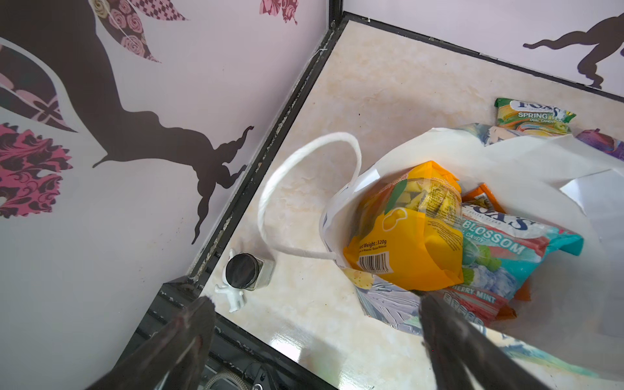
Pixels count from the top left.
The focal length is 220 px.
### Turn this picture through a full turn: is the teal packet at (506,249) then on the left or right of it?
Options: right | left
right

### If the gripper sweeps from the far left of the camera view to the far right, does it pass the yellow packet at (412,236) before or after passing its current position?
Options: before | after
after

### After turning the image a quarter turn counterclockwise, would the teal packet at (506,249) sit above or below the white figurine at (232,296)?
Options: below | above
above

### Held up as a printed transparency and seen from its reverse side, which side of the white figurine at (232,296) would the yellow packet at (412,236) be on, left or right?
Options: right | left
left

